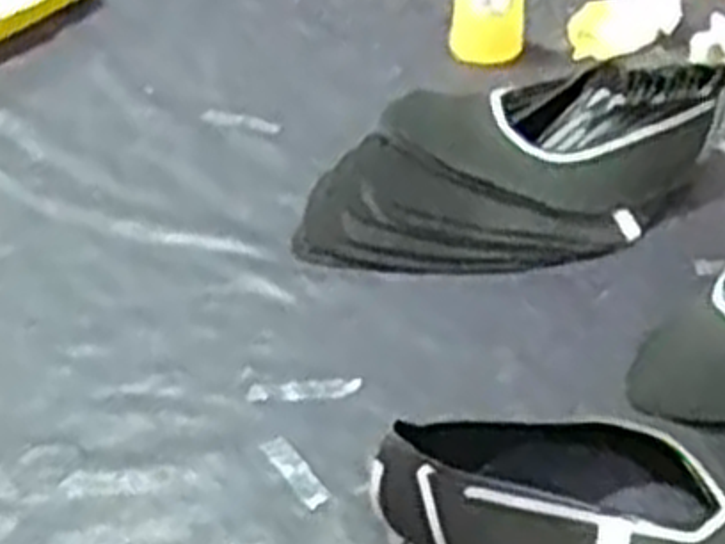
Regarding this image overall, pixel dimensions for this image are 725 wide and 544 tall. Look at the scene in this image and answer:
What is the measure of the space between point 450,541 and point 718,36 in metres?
0.65

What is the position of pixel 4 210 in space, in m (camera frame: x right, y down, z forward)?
(-0.282, -0.048, 1.053)

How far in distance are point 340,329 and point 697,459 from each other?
25.6 centimetres

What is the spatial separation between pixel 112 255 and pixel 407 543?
35.3cm

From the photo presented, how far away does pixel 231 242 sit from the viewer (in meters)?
1.03

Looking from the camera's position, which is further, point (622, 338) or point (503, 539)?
point (622, 338)

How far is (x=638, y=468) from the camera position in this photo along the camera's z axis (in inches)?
31.42

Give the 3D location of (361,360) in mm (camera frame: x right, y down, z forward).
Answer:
(-1, 58, 904)

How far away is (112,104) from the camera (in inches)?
46.30

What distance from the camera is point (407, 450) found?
73.1 centimetres

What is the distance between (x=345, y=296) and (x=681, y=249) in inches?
9.75

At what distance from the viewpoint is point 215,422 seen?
2.779 ft

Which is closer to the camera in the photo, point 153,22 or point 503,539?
point 503,539

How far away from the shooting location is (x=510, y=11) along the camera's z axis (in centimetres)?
119.9

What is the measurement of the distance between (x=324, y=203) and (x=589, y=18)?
393 millimetres

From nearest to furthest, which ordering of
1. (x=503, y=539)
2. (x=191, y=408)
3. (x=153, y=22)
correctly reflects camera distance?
1. (x=503, y=539)
2. (x=191, y=408)
3. (x=153, y=22)

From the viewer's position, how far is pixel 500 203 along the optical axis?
98.1cm

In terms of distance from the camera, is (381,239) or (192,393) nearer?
(192,393)

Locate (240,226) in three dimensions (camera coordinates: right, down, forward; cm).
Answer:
(-9.4, -3.5, 104.4)

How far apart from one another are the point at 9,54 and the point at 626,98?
22.49 inches

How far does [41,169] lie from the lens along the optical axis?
1.10m

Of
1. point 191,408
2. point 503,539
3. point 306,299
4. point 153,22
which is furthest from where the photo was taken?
point 153,22

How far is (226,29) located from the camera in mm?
1306
